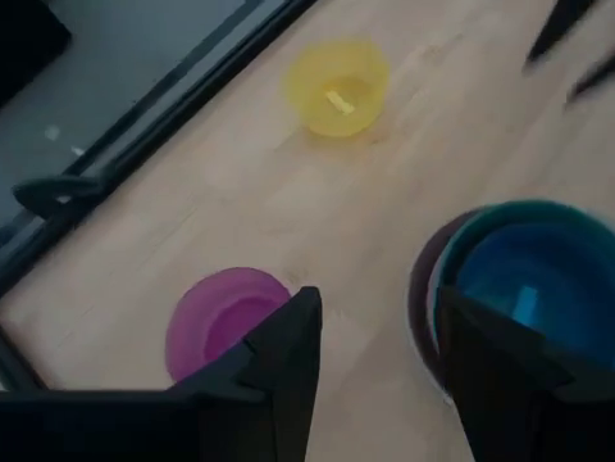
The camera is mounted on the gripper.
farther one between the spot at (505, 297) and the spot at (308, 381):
The spot at (505, 297).
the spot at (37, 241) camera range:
47.2 centimeters.
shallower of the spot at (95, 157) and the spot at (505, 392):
The spot at (505, 392).
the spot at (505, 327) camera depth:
7.7 centimeters.
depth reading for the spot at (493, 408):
7.1 centimeters.
